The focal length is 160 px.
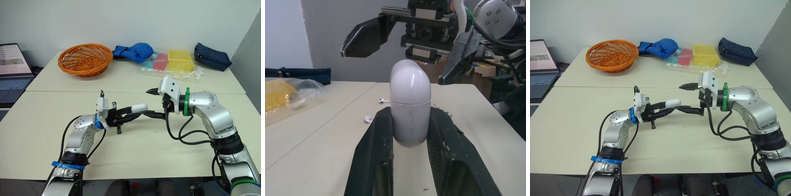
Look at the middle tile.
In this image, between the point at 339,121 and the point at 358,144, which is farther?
the point at 339,121

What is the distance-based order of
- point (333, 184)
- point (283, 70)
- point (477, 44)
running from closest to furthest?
point (477, 44), point (333, 184), point (283, 70)

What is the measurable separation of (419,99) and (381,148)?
0.028 meters

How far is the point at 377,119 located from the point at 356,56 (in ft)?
0.234

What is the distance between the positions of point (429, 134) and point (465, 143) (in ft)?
0.066

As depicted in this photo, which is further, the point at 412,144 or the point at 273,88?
the point at 273,88

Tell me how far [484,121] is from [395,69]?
364mm

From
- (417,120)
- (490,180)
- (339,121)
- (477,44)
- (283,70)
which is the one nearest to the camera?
(490,180)

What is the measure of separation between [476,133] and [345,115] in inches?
12.04

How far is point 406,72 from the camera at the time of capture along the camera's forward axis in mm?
79

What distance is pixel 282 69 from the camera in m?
0.567

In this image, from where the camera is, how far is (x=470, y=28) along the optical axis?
6.84 inches

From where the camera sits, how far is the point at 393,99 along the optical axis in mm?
79

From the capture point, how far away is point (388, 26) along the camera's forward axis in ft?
0.532

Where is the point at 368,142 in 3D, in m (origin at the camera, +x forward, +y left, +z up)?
(0.066, 0.012, -0.018)

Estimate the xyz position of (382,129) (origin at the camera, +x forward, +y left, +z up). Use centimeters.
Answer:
(7.2, 0.6, -1.4)

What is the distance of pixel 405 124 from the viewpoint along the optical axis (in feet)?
0.256

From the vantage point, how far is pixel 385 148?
0.062 m

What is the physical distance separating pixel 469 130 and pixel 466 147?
29.9cm

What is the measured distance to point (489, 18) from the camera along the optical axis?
0.216 m

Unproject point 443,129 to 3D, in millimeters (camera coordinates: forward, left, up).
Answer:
(69, -21, -13)

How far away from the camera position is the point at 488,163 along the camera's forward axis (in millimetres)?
235

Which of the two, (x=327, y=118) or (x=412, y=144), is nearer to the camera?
(x=412, y=144)
